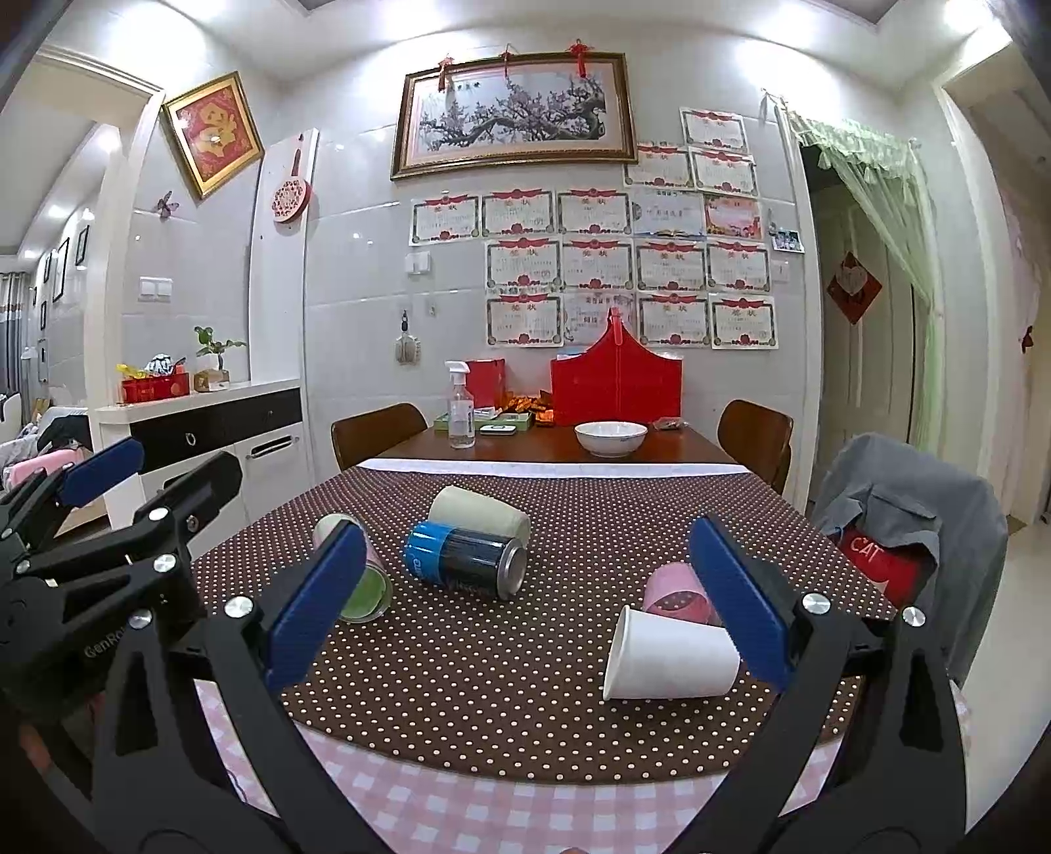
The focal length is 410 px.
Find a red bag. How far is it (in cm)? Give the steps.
Position in the image: (615, 388)
Opposite edges: (550, 367), (682, 367)
Apparent span = 682 - 550 = 132 px
Real span ≈ 40.8 cm
Depth = focal length · real span / apparent span = 410 · 40.8 / 132 = 126.7 cm
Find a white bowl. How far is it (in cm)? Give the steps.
Position in the image: (611, 437)
Opposite edges: (578, 441), (644, 438)
Apparent span = √((644 - 578)² + (441 - 438)²) = 66 px
Real span ≈ 14.7 cm
Depth = focal length · real span / apparent span = 410 · 14.7 / 66 = 91.3 cm
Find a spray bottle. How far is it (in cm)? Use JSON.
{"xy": [460, 408], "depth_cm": 99.8}
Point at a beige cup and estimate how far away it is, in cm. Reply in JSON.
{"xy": [480, 513], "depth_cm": 43.9}
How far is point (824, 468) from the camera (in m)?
1.99
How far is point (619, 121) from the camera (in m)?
1.24
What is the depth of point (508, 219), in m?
1.37
